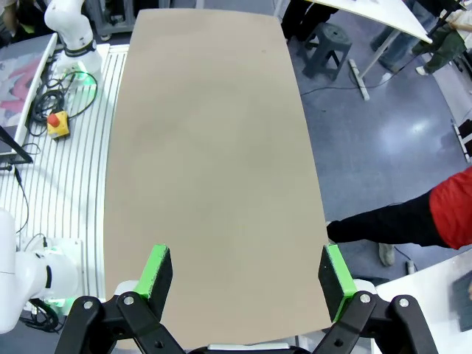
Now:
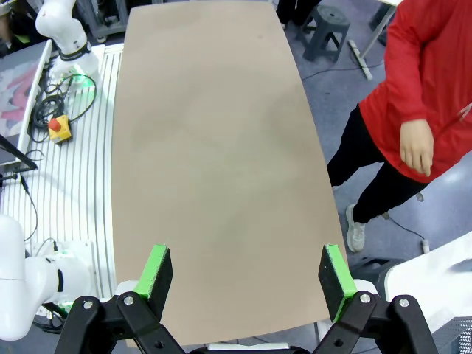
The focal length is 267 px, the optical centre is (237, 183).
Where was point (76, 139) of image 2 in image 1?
[73, 136]
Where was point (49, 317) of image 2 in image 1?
[34, 312]
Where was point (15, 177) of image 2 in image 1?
[9, 168]
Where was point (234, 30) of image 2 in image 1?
[239, 42]
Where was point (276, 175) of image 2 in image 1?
[269, 188]
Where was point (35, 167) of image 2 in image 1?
[30, 161]
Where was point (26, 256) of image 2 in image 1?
[17, 250]
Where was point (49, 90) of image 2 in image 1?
[50, 84]
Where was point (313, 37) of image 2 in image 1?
[314, 54]
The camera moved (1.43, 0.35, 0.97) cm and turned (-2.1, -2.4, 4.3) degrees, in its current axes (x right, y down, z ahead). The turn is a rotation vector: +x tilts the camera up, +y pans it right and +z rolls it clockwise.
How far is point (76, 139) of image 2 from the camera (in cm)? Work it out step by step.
Same point in image 1: (73, 136)
Lens distortion: too large to triangulate
Depth ≈ 82.8 cm
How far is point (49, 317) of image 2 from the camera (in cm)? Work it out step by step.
Same point in image 1: (34, 312)
Lens distortion: too large to triangulate
Depth ≈ 59.2 cm
